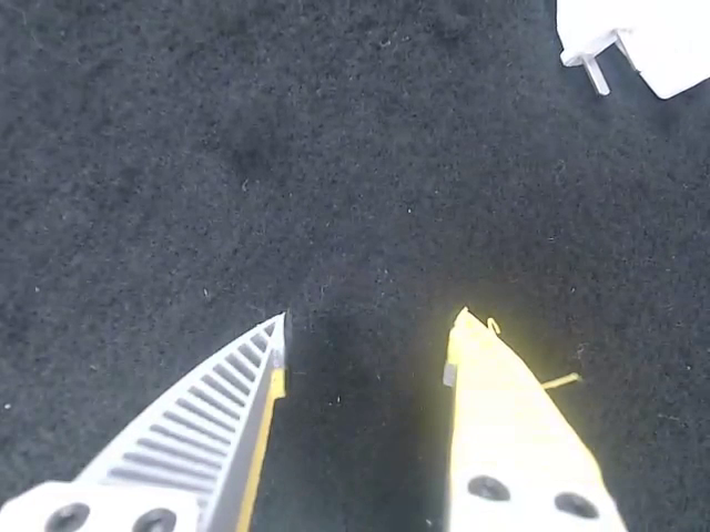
What's the distance to the white plug near (638, 38) from the camera position, in centimetres? Use a full sentence. From where the picture was taken, the white plug near (638, 38) is about 16.6 centimetres away.
Depth-wise, the spot at pixel (227, 438) or the spot at pixel (104, 125): which comes first? Use a full sentence. Comparing the spot at pixel (227, 438) and the spot at pixel (104, 125), the smaller distance from the camera belongs to the spot at pixel (227, 438).
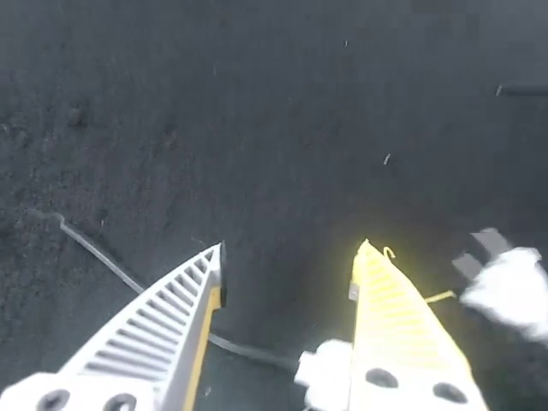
What's the distance to the spot at pixel (65, 164) from the camera position, in centimetres? Use a full sentence. From where the picture was taken, the spot at pixel (65, 164) is about 20.1 centimetres away.
Depth-wise, the spot at pixel (506, 187) or the spot at pixel (134, 252): which comes first? Use a full sentence. Comparing the spot at pixel (506, 187) and the spot at pixel (134, 252), the smaller distance from the camera belongs to the spot at pixel (134, 252).
